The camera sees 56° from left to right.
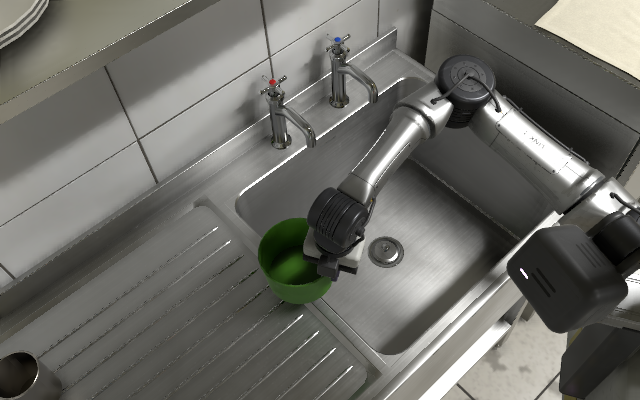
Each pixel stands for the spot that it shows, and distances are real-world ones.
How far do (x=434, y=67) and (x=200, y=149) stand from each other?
0.70 meters

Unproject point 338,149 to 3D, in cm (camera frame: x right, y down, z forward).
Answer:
(4.5, -12.3, 146.9)

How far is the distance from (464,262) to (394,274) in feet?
0.58

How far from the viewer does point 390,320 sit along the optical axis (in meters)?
1.42

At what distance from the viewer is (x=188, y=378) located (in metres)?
1.08

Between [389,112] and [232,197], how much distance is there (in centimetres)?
48.6

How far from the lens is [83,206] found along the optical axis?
1145 millimetres

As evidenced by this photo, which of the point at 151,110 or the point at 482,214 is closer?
the point at 151,110

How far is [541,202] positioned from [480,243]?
201mm

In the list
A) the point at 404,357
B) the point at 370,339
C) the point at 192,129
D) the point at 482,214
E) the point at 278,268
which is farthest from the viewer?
the point at 482,214

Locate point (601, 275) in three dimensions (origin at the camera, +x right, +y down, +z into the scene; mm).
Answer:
(262, 70, 562)

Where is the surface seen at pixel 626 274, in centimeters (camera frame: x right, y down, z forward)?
(29.9, 7.3, 59.0)

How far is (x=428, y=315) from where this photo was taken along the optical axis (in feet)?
4.66

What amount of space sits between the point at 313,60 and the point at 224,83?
24.7 cm

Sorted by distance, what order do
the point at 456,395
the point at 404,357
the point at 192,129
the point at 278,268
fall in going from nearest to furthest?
the point at 404,357 < the point at 278,268 < the point at 192,129 < the point at 456,395

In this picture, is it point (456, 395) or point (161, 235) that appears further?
point (456, 395)

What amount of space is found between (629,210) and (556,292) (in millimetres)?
468

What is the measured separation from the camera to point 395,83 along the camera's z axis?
57.90 inches

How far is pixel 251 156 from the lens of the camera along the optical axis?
53.39 inches

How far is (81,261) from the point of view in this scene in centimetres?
121.4

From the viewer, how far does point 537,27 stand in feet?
4.22

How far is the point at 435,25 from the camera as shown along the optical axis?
1516mm
